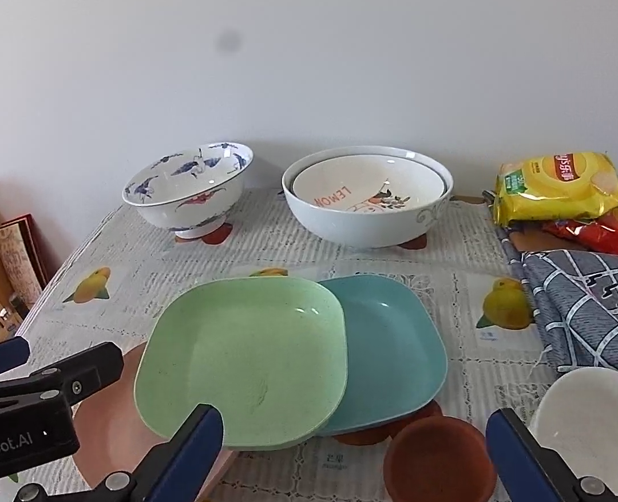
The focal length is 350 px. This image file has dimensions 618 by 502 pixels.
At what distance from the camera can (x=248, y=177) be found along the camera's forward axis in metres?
0.55

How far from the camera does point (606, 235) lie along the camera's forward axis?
32.1 centimetres

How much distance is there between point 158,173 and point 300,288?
1.132ft

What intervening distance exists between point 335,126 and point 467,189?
0.22 meters

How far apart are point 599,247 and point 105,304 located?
0.61 metres

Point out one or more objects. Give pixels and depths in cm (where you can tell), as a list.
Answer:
- smaller bowl [369,188]: 47.3 cm
- small white bowl [615,439]: 15.2 cm
- large white bowl [369,222]: 33.2 cm
- small brown dish [438,471]: 17.7 cm
- blue-patterned bowl [186,188]

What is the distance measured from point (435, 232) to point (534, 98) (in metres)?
0.27

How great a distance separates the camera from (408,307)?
28.8 cm

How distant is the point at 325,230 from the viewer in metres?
0.36

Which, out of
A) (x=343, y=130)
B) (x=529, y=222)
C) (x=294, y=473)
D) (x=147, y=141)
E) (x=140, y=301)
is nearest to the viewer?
(x=294, y=473)

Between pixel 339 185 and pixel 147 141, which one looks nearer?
pixel 339 185

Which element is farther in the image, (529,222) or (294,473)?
(529,222)

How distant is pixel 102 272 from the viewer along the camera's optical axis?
0.42 m

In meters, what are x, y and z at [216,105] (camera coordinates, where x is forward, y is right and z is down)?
(0.491, -0.143, -0.223)

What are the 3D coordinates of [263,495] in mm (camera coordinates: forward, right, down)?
(192, -35, 158)

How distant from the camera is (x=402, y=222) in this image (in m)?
0.33

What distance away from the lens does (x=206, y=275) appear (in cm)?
38.5

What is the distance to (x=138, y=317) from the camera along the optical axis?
342 mm
